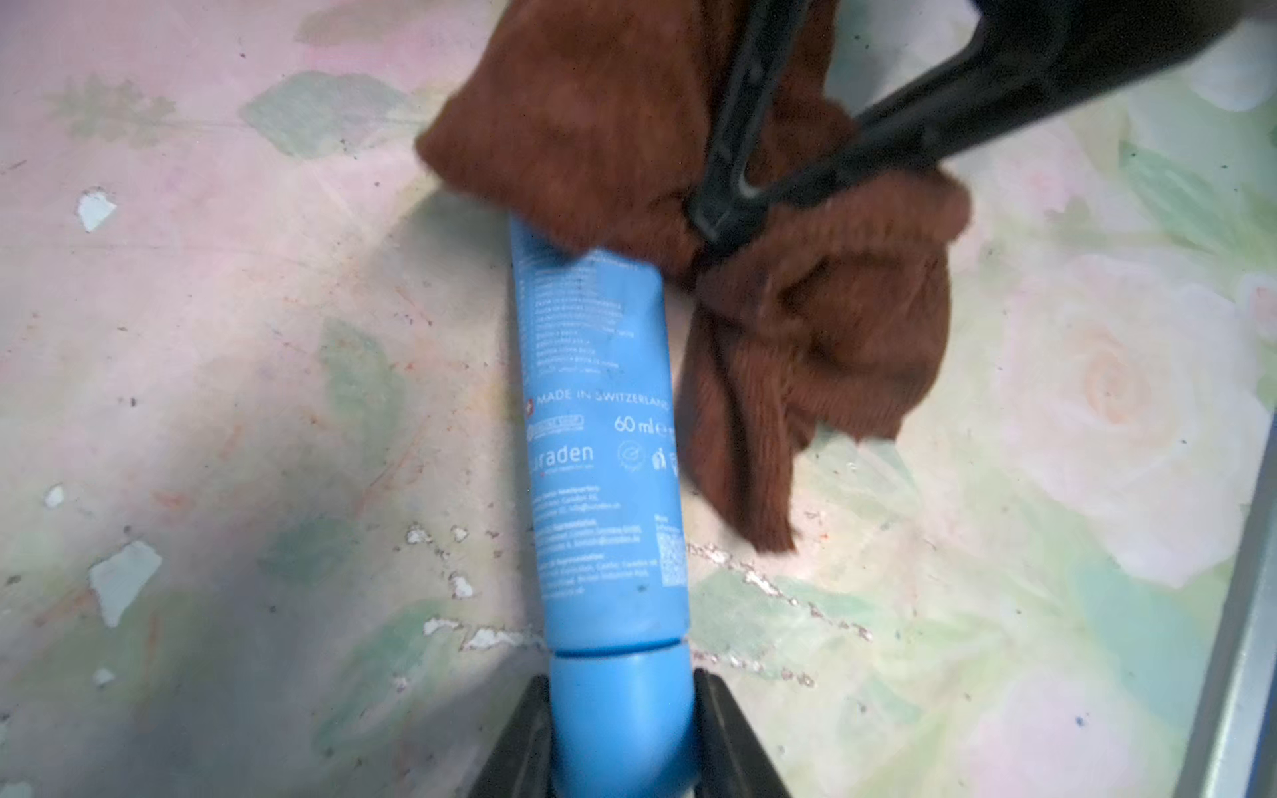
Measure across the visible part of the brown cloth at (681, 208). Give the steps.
Physical size ≈ 12.1 cm
Edge pixels: (491, 37), (907, 411)
Size in the image = √((907 − 491)² + (411 − 37)²) = 559 px
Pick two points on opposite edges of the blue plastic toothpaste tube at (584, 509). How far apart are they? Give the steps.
Physical size ≈ 2.9 cm
Edge pixels: (532, 513), (679, 502)
Size in the image = √((679 − 532)² + (513 − 502)²) = 147 px
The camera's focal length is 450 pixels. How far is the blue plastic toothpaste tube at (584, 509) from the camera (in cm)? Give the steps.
Distance from the camera = focal length × physical size / size in the image = 450 × 2.9 / 147 = 8.9 cm
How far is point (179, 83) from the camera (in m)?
0.13
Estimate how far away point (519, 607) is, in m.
0.10
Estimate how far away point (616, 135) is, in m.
0.09
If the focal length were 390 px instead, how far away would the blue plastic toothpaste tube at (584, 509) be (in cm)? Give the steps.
Distance from the camera = focal length × physical size / size in the image = 390 × 2.9 / 147 = 7.7 cm
